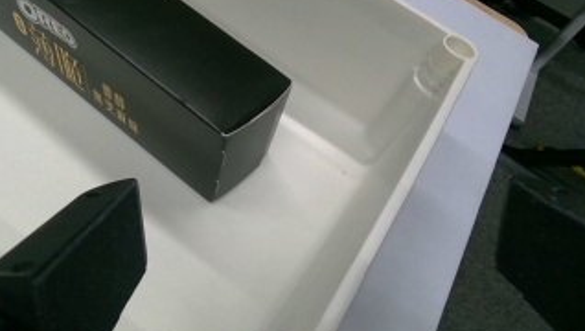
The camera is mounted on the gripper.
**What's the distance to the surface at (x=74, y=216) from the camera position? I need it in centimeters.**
7.3 centimeters

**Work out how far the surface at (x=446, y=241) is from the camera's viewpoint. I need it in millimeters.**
228 millimeters

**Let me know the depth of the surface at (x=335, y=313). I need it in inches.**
4.0 inches

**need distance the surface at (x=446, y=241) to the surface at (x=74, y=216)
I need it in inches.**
8.0 inches

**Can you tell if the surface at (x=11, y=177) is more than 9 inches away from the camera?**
no

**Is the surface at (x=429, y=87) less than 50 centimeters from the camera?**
yes

